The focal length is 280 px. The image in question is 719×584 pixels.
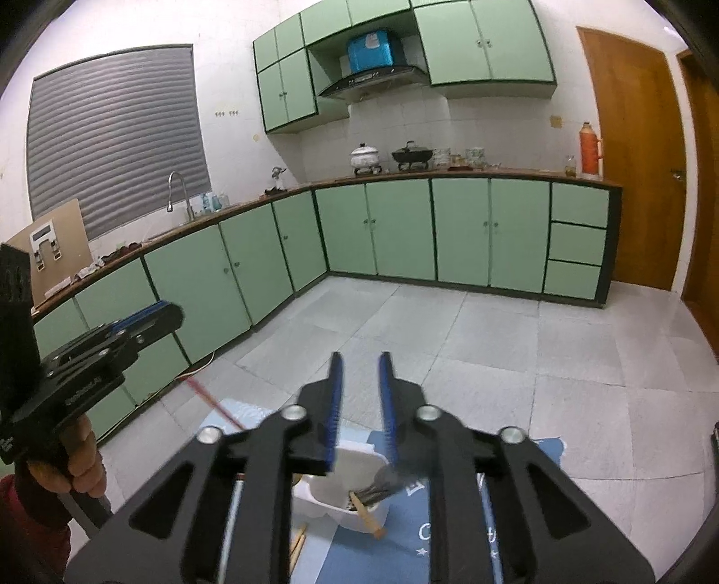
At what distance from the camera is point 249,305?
1.634 metres

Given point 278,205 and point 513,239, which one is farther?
point 278,205

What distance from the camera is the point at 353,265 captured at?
7.125 ft

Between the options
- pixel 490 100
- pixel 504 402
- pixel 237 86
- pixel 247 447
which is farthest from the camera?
pixel 237 86

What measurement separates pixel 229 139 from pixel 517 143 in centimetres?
223.2

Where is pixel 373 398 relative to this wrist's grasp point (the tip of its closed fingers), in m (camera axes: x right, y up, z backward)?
(0.048, -0.402, -0.966)

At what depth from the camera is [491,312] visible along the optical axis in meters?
1.495

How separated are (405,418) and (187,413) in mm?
1449

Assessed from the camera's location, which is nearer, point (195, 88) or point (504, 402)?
point (504, 402)

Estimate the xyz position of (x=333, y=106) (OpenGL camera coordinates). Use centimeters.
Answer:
(-23.1, 153.5, -186.8)

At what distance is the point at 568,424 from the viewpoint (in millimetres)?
737

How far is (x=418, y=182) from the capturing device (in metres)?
1.580

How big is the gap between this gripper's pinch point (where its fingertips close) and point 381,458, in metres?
0.170

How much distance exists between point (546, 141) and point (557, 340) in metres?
1.370

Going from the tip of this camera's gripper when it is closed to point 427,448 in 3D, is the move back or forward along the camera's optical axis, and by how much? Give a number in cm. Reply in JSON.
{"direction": "back", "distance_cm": 6.3}

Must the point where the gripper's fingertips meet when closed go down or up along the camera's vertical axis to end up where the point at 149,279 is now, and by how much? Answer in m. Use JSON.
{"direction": "up", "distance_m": 0.109}

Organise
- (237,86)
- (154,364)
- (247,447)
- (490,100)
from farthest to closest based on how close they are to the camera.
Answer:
(237,86), (490,100), (154,364), (247,447)

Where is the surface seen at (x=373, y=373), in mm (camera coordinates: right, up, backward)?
(56, -368, -1232)

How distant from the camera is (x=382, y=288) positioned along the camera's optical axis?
199.4 centimetres

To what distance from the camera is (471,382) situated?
1071 mm

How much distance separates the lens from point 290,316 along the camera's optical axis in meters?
1.834

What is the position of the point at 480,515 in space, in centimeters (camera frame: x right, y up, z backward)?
(2.5, -4.6, -3.9)

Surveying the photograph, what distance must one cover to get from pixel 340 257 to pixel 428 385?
1365 millimetres

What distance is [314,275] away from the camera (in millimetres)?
2180

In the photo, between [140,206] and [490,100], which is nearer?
[140,206]

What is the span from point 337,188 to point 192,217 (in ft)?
3.513

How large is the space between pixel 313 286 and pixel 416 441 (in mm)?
2193
